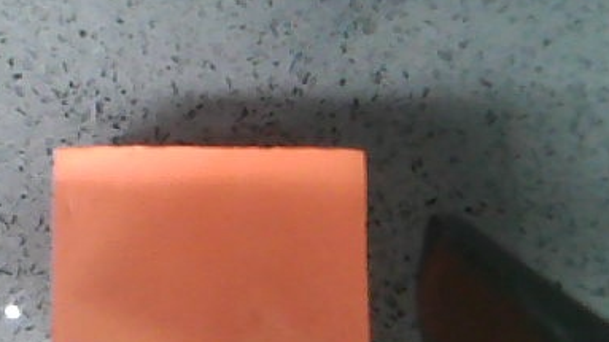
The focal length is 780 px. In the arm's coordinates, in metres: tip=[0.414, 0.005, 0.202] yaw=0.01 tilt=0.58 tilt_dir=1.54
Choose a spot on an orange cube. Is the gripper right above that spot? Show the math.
Orange cube: pixel (210, 304)
Going straight down, the gripper lands at: (205, 274)
Offset right in the image ≈ 0.001 m
Offset up in the image ≈ -0.005 m
Image right, in the arm's axes = (cos(yaw), sin(yaw)) = (cos(0.01), sin(0.01)) = (1.000, 0.010)
Image up, in the arm's axes = (-sin(yaw), cos(yaw)) = (-0.010, 1.000)
Move = offset right · image right + offset up · image up = 0.001 · (1.000, 0.010) + (-0.005) · (-0.010, 1.000) = (0.001, -0.005) m
Goal = tip + move = (0.414, 0.005) + (0.001, -0.005) = (0.415, 0.000) m
Distance to move = √(0.001² + (-0.005)²) = 0.005 m
Lined up (within 0.02 m)? 0.005 < 0.02, so yes
